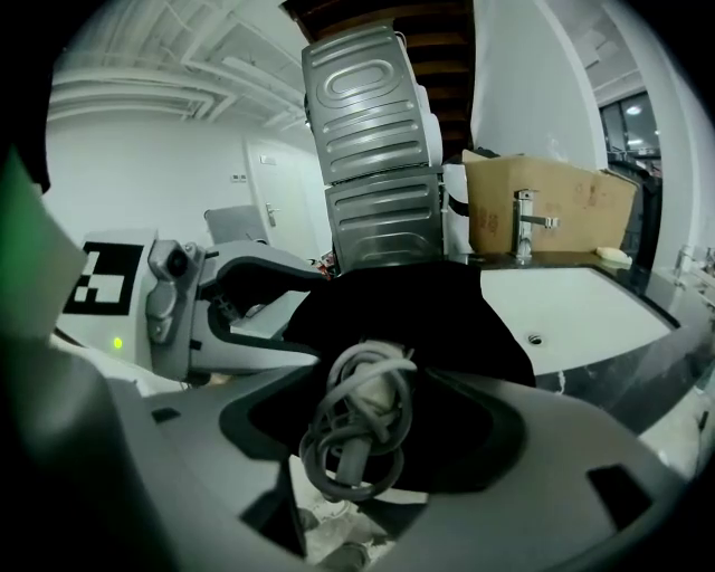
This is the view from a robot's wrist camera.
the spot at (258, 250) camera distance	13.6 cm
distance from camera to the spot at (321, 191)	312.0 cm
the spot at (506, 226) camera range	43.7 cm
